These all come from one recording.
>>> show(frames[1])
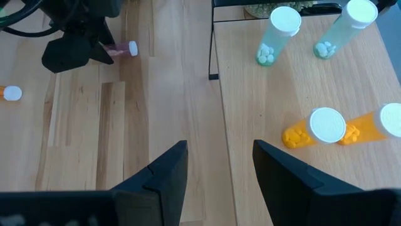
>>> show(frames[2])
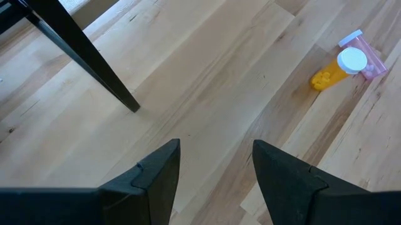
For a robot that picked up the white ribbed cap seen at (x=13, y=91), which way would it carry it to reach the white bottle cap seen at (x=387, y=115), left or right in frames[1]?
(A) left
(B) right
B
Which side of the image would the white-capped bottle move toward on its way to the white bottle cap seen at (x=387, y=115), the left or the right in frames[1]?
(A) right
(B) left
A
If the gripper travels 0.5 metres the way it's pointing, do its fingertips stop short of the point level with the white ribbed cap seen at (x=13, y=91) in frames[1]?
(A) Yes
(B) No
B
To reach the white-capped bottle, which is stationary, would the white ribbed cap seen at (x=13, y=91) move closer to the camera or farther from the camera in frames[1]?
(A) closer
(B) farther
A
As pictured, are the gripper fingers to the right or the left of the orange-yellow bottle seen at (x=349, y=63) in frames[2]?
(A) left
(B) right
A
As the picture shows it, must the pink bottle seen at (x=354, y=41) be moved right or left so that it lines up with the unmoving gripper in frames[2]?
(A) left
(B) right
A
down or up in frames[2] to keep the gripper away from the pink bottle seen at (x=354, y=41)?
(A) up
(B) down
B
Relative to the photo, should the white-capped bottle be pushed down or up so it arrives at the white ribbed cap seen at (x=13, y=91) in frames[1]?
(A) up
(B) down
B
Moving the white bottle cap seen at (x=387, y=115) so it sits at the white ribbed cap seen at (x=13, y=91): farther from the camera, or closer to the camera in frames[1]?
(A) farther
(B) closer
A
